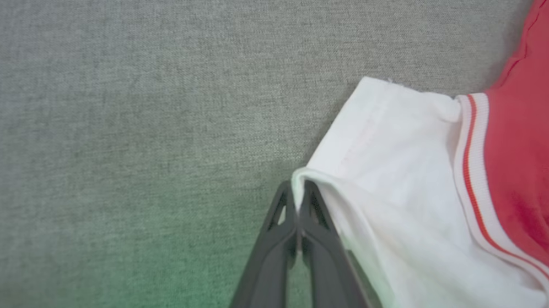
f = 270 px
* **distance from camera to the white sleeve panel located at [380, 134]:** 4.5 inches.
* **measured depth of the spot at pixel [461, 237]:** 4.3 inches.
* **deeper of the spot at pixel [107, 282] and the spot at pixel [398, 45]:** The spot at pixel [398, 45].
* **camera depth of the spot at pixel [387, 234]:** 4.0 inches.
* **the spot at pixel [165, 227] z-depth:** 4.2 inches.
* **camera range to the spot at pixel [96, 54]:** 4.8 inches.
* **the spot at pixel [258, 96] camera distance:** 4.7 inches.
